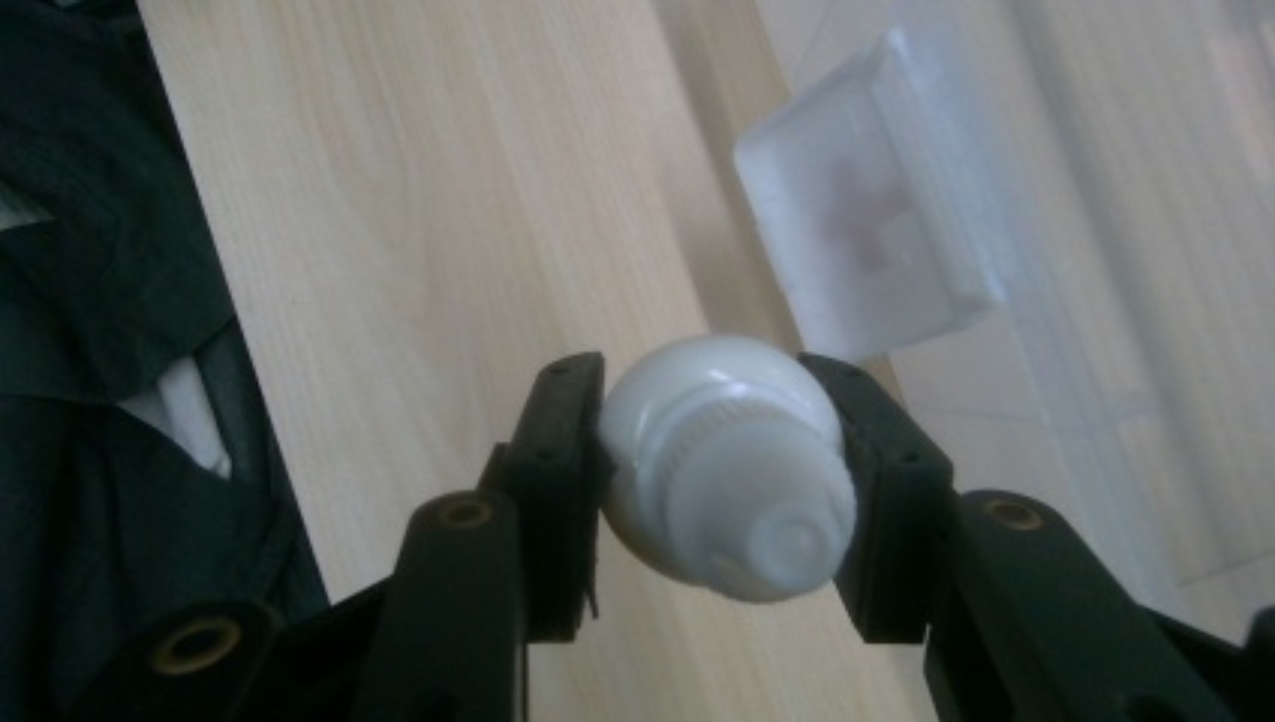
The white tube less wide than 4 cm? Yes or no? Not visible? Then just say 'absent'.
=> Yes.
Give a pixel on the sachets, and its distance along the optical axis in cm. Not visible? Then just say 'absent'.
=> absent
